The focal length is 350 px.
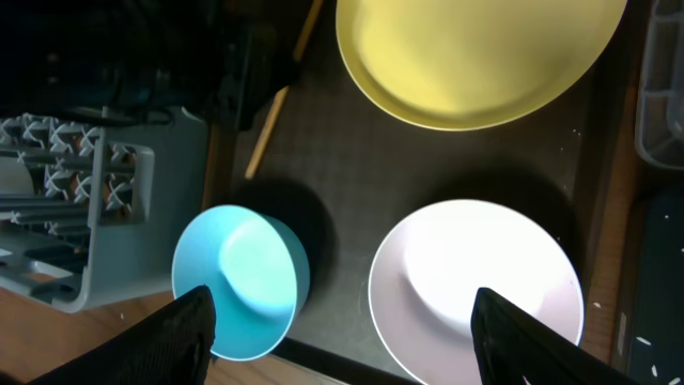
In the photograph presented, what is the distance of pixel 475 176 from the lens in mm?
248

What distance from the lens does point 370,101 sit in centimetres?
27.7

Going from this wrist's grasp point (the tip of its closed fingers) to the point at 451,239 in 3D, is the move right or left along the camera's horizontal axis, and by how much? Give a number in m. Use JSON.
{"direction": "right", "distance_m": 0.081}

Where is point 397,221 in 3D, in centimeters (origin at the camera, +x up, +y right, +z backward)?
(-2.4, 4.5, -26.8)

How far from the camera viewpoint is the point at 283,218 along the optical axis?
30.4 cm

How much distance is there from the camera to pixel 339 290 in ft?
0.932

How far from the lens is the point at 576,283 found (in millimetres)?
184

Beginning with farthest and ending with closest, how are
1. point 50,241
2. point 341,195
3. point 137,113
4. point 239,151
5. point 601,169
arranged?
1. point 50,241
2. point 239,151
3. point 341,195
4. point 601,169
5. point 137,113

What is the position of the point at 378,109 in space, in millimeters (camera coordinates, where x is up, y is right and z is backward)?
(64, 32, -274)

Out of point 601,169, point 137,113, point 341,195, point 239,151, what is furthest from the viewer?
point 239,151

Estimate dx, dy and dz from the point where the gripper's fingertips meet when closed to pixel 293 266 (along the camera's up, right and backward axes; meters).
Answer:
(-0.019, -0.032, -0.150)

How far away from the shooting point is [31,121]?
41.3 centimetres

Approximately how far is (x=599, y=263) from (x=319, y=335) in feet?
0.689

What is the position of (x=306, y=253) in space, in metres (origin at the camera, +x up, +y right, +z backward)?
(-0.053, -0.028, -0.295)

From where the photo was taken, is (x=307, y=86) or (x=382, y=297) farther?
(x=307, y=86)

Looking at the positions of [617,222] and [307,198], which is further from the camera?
[307,198]

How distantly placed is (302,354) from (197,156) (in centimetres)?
20.4

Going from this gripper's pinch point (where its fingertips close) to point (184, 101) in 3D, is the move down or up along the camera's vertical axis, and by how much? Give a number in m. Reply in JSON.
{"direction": "up", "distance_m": 0.088}

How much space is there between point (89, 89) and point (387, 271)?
0.650ft

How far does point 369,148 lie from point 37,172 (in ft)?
1.323

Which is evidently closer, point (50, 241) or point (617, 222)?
point (617, 222)

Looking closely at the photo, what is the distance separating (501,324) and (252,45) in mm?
184

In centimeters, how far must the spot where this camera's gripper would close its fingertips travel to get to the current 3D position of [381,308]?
14.7

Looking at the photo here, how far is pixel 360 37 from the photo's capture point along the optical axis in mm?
275

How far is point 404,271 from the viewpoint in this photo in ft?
0.835

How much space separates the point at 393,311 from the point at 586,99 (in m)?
0.189

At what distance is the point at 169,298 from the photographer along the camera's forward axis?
354 mm
